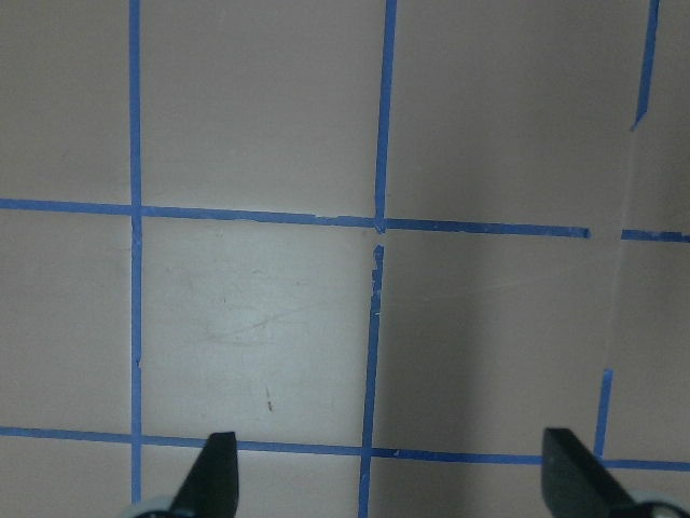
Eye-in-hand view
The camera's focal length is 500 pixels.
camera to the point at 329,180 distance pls Around 48.4 cm.
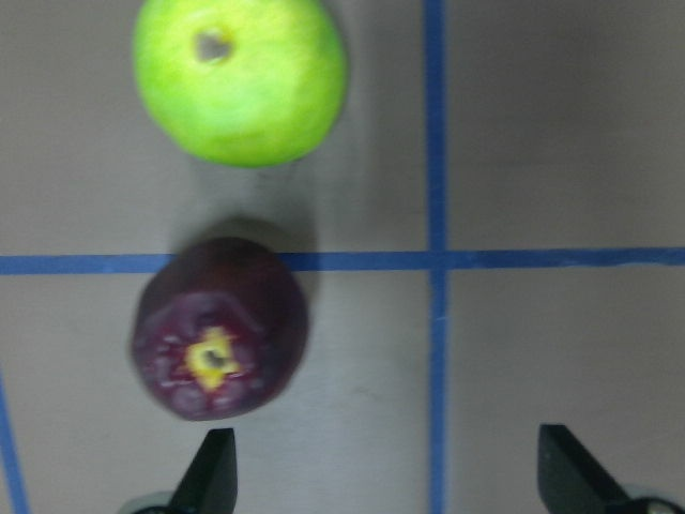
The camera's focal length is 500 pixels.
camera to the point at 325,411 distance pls Around 27.6 cm.
